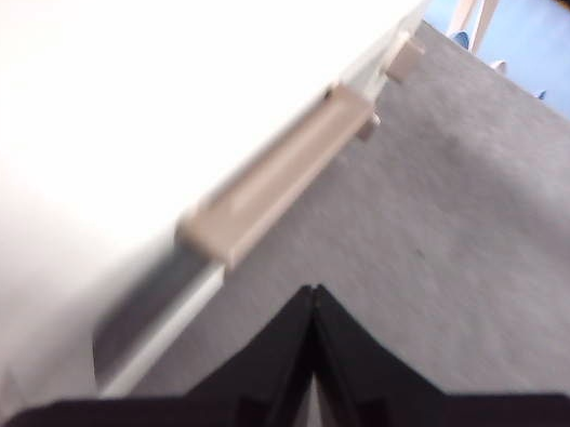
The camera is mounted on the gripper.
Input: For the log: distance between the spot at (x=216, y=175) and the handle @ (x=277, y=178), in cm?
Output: About 3.3 centimeters.
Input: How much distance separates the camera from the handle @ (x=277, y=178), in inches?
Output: About 9.0 inches.
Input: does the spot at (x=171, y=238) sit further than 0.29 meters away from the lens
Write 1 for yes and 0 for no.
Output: 0
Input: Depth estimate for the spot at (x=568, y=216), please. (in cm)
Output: About 56.9 centimeters.
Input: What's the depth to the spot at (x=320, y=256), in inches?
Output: About 17.4 inches.
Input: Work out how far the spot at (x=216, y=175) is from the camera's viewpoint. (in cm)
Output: About 20.7 centimeters.
